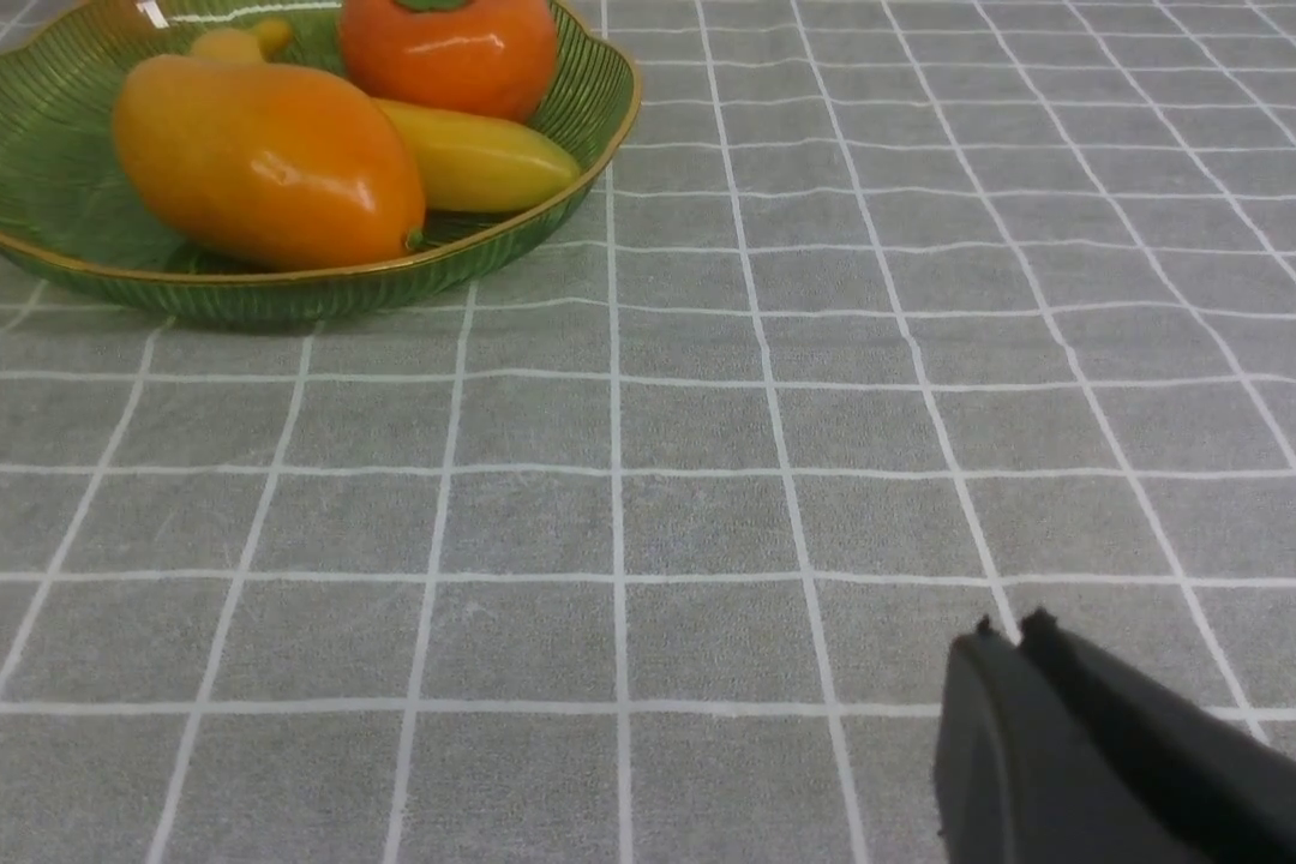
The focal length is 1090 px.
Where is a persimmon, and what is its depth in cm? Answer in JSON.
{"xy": [451, 55], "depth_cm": 39.9}
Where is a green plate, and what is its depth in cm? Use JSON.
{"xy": [39, 179], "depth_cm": 40.1}
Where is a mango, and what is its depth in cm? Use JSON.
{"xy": [267, 162], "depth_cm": 33.1}
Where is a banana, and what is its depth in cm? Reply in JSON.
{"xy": [475, 156], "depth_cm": 38.0}
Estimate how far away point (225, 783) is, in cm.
23.6
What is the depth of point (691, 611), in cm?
27.1
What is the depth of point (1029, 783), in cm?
8.5
